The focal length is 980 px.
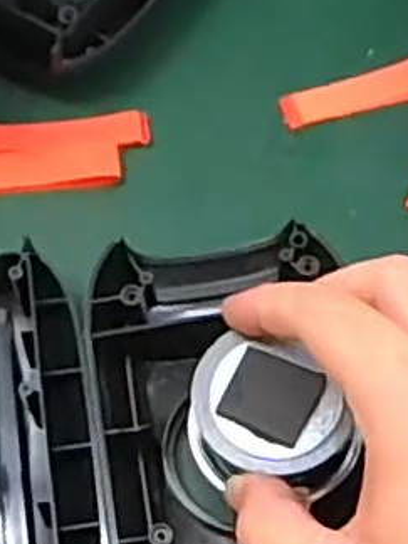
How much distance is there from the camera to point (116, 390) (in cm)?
35.0

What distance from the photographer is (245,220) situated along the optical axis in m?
0.391

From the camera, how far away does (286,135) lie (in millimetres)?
415

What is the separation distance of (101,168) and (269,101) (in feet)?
0.255

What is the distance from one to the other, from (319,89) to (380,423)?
0.221 m

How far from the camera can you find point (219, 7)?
17.82 inches

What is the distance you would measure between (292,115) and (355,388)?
0.203 meters

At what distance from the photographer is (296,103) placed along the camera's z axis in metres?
0.421

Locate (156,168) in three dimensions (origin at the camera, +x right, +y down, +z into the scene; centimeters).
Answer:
(-1.9, -4.1, 40.4)

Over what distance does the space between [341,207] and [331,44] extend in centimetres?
8.4

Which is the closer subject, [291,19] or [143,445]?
[143,445]

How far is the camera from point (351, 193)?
1.324 ft

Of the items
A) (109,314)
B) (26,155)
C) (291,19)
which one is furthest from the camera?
(291,19)

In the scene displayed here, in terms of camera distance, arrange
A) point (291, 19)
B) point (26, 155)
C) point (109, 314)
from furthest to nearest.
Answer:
point (291, 19) > point (26, 155) > point (109, 314)

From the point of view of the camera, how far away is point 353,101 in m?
0.420

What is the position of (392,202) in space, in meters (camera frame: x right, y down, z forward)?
(0.075, -0.027, 0.402)

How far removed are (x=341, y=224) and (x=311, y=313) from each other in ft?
0.469

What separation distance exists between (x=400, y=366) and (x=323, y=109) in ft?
0.684

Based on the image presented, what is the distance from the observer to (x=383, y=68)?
427 millimetres

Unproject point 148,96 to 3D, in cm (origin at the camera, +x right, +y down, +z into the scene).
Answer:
(-2.4, -7.3, 42.3)

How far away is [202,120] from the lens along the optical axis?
0.418m

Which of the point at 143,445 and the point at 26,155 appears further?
the point at 26,155
